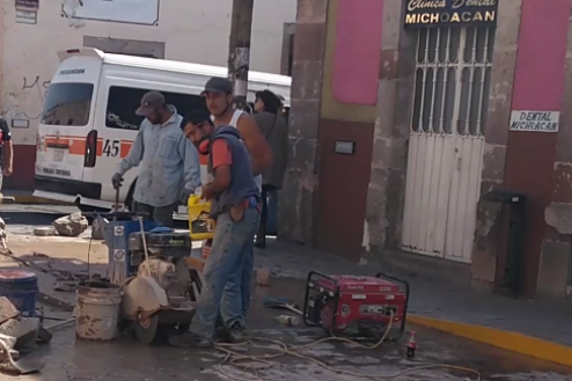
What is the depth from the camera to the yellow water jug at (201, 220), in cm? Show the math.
Edges: (198, 193), (202, 240)
Actual span across the view: about 38.6 cm
Span in pixels = sqrt((202 - 198)^2 + (240 - 193)^2) = 47 px
Focal length: about 1130 px
Distance from the camera = focal length * actual span / span in pixels = 1130 * 38.6 / 47 = 928.0 cm
